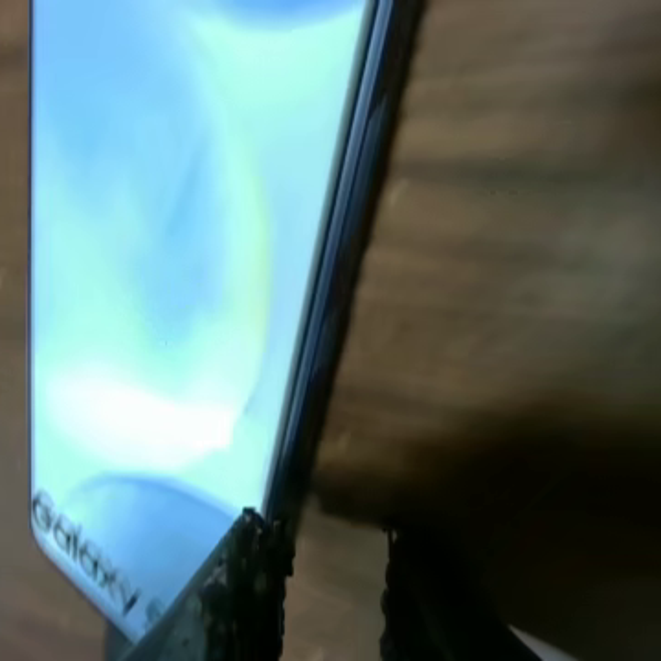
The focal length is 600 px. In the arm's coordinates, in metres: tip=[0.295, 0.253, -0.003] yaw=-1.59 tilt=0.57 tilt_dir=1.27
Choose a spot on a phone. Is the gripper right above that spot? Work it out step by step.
Phone: at (213, 101)
Where the gripper would land: (367, 523)
Offset right in the image ≈ -0.024 m
Offset up in the image ≈ 0.068 m
Image right, in the arm's axes = (cos(yaw), sin(yaw)) = (cos(-1.59), sin(-1.59)) = (-0.019, -1.000)
Image up, in the arm's axes = (-sin(yaw), cos(yaw)) = (1.000, -0.019)
Move = offset right × image right + offset up × image up = -0.024 × (-0.019, -1.000) + 0.068 × (1.000, -0.019) = (0.068, 0.023) m
New position = tip + move = (0.295, 0.253) + (0.068, 0.023) = (0.363, 0.276) m
Distance to move = √(0.068² + 0.023²) = 0.072 m
Lined up (within 0.02 m)? 0.072 ≥ 0.02, so no
